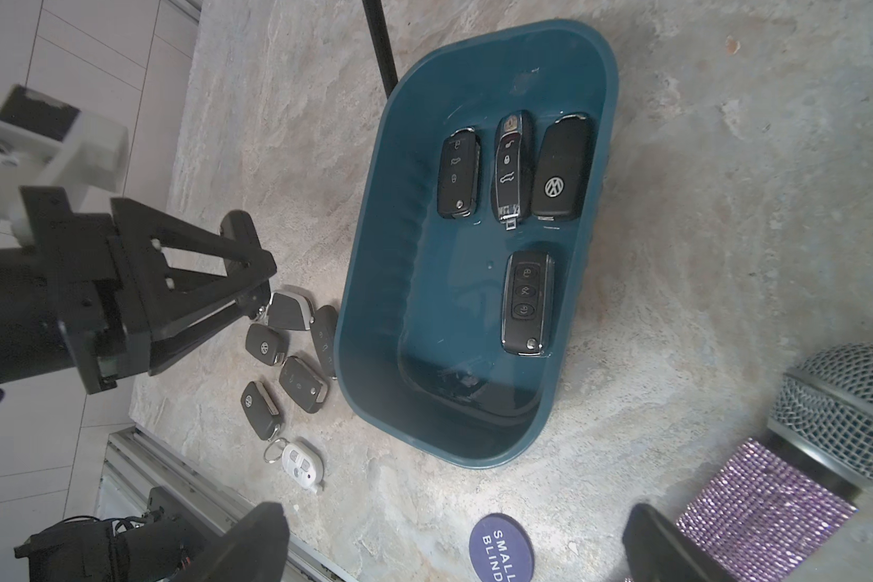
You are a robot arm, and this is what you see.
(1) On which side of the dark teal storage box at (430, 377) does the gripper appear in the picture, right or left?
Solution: right
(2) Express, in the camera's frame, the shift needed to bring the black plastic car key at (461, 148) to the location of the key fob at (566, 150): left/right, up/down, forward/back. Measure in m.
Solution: 0.070 meters right / 0.021 meters down / 0.045 meters back
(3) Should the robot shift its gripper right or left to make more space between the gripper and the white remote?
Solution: right
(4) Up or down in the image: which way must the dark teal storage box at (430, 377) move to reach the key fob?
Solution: up
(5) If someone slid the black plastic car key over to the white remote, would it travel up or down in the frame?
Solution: down
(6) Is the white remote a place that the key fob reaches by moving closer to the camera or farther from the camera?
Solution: farther
